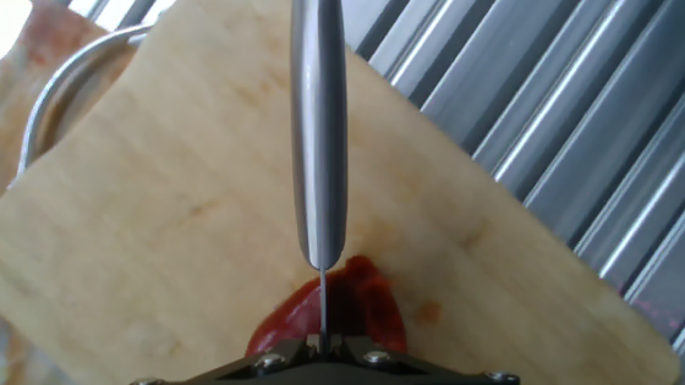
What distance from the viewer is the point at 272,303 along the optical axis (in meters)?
0.30

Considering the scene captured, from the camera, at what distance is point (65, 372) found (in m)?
0.30

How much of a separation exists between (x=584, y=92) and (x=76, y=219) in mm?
288

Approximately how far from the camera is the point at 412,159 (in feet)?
0.97

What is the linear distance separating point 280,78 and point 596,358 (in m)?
0.23

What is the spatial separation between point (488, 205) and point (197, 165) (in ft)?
0.52

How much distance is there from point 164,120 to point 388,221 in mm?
132

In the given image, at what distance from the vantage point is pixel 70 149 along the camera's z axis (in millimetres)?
296

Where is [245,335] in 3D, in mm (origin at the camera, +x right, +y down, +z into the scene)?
(-52, 77, 298)

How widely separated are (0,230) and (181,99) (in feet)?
0.40

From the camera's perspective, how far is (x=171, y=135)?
0.973ft

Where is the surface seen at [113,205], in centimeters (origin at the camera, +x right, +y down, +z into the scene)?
(-12.3, 0.7, 29.7)

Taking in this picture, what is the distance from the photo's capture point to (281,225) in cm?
29.7

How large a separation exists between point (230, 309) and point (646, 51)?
0.27m

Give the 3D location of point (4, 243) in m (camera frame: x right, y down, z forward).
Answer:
(-0.182, 0.028, 0.296)

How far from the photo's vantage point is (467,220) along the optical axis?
297mm

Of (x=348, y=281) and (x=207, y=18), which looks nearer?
(x=348, y=281)

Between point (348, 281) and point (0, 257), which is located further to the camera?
point (0, 257)

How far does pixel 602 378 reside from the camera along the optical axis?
0.987 feet

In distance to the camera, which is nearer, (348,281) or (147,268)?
(348,281)

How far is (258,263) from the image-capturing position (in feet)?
0.97
